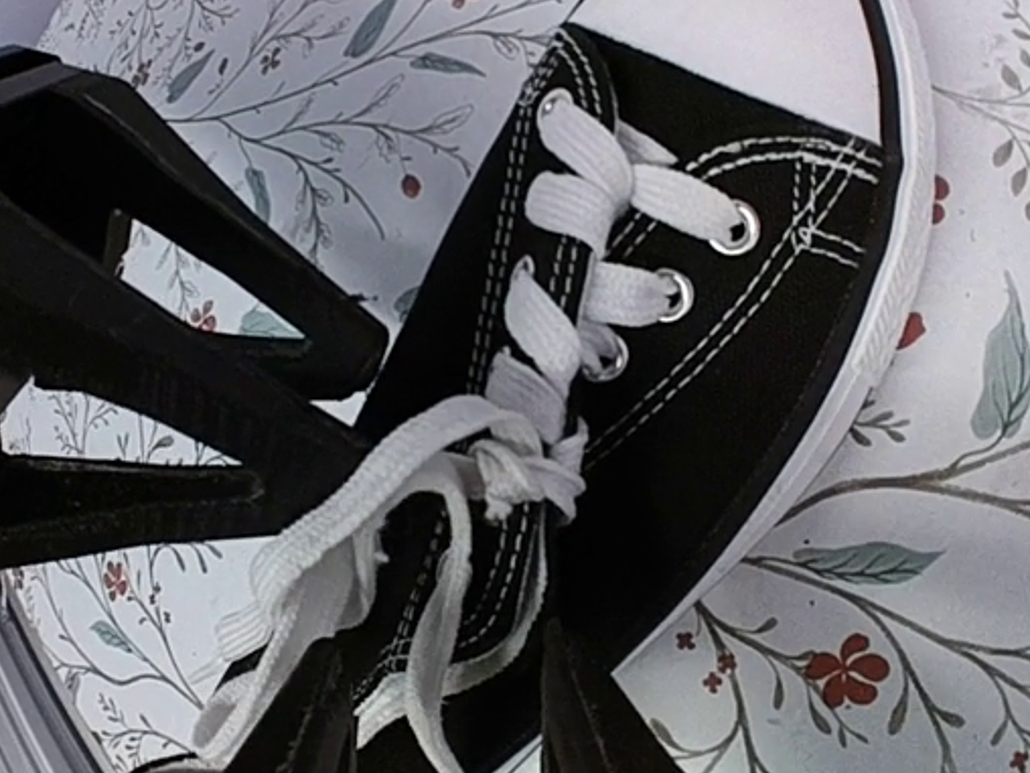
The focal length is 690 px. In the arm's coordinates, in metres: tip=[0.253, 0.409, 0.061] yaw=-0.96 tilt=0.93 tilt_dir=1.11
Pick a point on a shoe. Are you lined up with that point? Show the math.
Shoe: pixel (657, 315)
Where the gripper would land if lowered vertically: (471, 656)
Offset right in the picture ≈ 0.031 m
Offset up in the picture ≈ 0.054 m
Picture right, in the arm's axes = (cos(yaw), sin(yaw)) = (cos(-0.96), sin(-0.96)) = (0.574, -0.819)
Picture up, in the arm's axes = (-sin(yaw), cos(yaw)) = (0.819, 0.574)
Move = offset right × picture right + offset up × picture up = 0.031 × (0.574, -0.819) + 0.054 × (0.819, 0.574) = (0.062, 0.006) m
Goal = tip + move = (0.253, 0.409) + (0.062, 0.006) = (0.315, 0.415) m
Length of the move = √(0.062² + 0.006²) = 0.062 m
Lined up (within 0.02 m)? 0.062 ≥ 0.02, so no
